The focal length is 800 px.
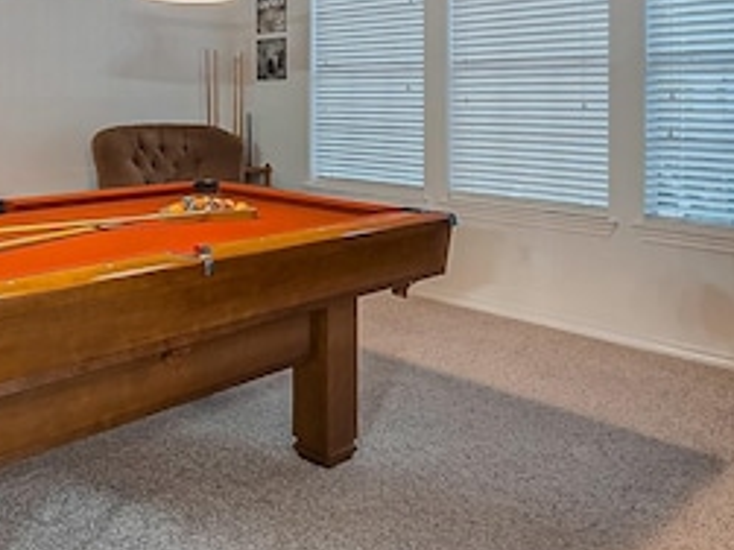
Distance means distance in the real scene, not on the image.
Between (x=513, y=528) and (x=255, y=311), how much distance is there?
1.04 m

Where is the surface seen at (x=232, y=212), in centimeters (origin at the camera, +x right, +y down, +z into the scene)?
(-51, -24, 294)

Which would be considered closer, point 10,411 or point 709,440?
point 10,411

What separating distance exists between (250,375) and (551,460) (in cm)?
114

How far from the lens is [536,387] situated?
3.83 meters

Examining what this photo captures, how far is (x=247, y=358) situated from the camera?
2.60 meters

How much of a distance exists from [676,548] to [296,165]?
3831 mm

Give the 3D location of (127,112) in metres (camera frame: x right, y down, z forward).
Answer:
(-1.69, -1.13, 5.32)

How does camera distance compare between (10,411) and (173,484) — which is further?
(173,484)

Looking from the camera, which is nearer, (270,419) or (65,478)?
(65,478)

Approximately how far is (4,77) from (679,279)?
3.89m

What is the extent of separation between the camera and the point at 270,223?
2798 mm

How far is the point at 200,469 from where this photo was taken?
279 centimetres

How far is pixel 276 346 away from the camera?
107 inches

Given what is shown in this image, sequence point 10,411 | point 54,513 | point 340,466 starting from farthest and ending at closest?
point 340,466 > point 54,513 > point 10,411

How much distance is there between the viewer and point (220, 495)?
2629 mm

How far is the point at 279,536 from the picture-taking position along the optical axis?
2.43 m

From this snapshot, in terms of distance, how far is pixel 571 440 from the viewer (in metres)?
3.30

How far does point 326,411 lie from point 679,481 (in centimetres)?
116

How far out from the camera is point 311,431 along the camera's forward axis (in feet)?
9.51

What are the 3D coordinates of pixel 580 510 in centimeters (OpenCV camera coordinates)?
(60, 69, 278)

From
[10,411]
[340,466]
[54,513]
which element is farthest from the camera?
[340,466]

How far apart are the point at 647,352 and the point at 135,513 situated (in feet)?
9.31
